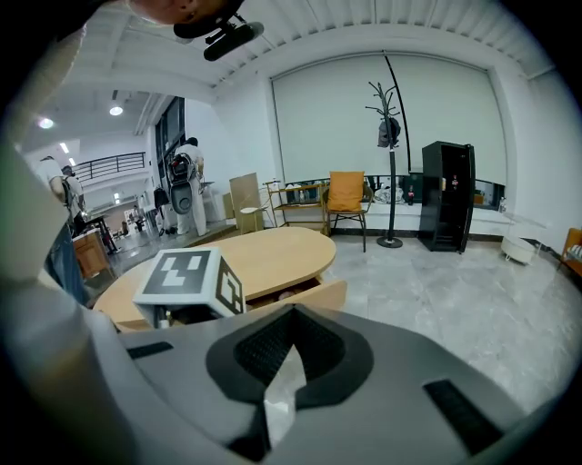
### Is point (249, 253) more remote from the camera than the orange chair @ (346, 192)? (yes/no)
no

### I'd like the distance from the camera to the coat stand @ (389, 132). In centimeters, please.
Roughly 95.7 cm from the viewpoint.

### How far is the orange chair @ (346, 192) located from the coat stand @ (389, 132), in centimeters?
Roughly 75.4 cm.

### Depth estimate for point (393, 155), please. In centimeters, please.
Roughly 103.5 cm from the viewpoint.

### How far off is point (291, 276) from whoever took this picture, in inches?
Depth: 12.9 in.

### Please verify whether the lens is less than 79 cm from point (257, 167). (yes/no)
no

